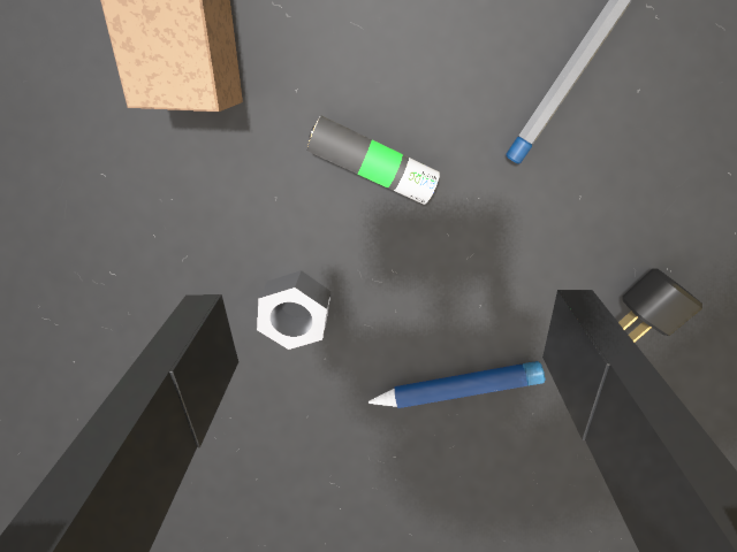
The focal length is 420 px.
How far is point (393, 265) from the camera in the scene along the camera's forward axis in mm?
251

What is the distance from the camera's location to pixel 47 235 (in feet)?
0.83

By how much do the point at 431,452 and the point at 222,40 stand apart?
30.3cm

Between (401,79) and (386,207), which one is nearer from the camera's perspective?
(401,79)

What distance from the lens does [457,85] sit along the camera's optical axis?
0.20 meters

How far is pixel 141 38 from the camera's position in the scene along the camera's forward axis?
0.17 m

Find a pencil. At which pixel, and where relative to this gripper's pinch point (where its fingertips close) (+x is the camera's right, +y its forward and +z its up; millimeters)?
(568,78), offset (88, 84, 105)

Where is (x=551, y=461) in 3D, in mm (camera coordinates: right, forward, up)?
(149, 331, -151)

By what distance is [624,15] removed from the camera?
0.18m

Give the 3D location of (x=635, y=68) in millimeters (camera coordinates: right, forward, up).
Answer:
(129, 193, 100)

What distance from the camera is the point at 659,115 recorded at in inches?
7.95

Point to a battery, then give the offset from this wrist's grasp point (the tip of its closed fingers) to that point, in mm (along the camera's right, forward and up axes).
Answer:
[372, 160], offset (-3, 98, 69)

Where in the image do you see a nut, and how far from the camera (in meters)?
[287,323], 0.264 meters

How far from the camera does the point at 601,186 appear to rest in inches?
8.70

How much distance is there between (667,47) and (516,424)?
0.26m

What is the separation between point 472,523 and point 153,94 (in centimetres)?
40.2

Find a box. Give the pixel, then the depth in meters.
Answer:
(175, 53), 0.171 meters

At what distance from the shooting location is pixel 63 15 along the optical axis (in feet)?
0.65

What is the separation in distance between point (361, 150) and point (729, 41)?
0.18 metres

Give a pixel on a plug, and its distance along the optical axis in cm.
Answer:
(658, 305), 22.6 cm

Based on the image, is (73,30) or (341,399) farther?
(341,399)

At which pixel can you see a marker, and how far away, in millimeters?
(463, 385), 278 millimeters
